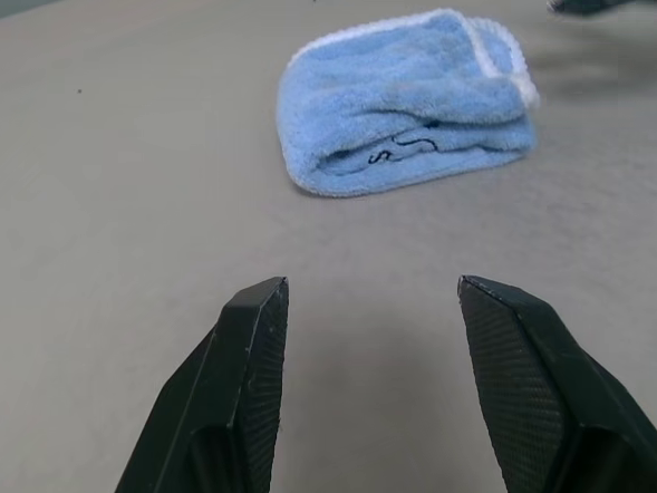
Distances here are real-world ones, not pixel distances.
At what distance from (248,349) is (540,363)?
0.148 ft

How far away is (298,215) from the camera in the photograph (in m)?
0.225

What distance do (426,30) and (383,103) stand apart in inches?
2.97

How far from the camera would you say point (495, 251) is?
20.1 cm

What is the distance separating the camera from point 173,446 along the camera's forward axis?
0.057m

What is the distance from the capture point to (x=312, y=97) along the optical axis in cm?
22.7

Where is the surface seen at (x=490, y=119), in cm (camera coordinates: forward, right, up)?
(21.7, 8.0, 6.3)

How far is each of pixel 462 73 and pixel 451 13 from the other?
60mm

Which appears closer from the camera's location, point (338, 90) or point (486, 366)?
point (486, 366)

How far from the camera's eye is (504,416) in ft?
0.252

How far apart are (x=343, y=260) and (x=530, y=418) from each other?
0.139 metres

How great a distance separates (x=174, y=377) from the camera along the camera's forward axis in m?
0.068

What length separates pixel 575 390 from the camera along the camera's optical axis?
6.1 centimetres

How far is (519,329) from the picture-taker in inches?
2.84

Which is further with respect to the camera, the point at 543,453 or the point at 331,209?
the point at 331,209

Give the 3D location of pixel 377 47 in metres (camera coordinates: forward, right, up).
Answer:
(0.253, 0.028, 0.114)

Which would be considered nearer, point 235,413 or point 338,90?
point 235,413
